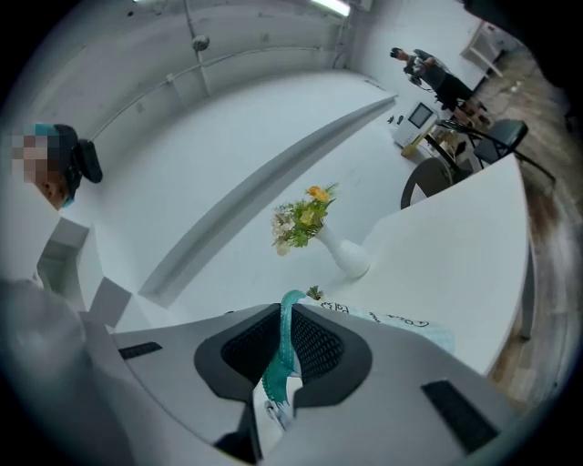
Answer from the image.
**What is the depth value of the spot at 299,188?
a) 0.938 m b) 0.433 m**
a

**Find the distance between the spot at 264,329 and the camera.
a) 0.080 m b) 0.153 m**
a

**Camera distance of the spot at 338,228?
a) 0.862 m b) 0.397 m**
a

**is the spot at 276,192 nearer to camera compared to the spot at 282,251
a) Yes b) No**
b

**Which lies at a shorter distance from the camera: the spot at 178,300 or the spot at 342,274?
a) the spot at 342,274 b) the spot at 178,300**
a

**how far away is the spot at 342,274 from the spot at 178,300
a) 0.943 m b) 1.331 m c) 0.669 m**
a

